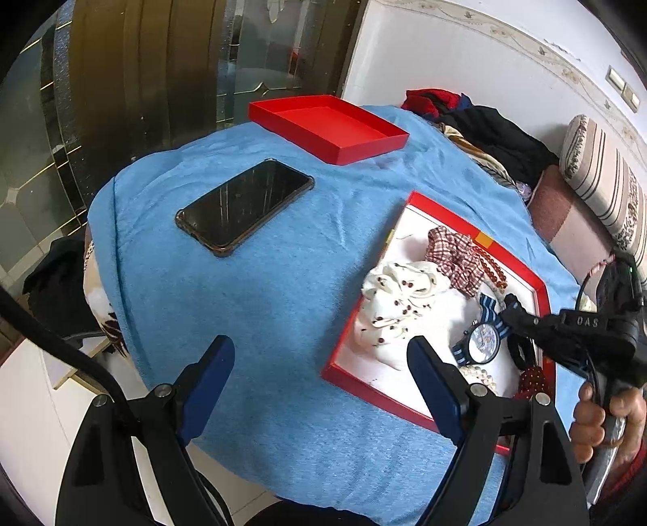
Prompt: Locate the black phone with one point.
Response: (x=247, y=204)

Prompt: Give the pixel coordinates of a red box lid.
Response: (x=328, y=126)

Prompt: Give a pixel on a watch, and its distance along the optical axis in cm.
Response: (x=483, y=338), 18.1cm

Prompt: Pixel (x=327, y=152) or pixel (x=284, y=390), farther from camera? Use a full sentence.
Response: Measured from the camera, the farther of pixel (x=327, y=152) and pixel (x=284, y=390) is pixel (x=327, y=152).

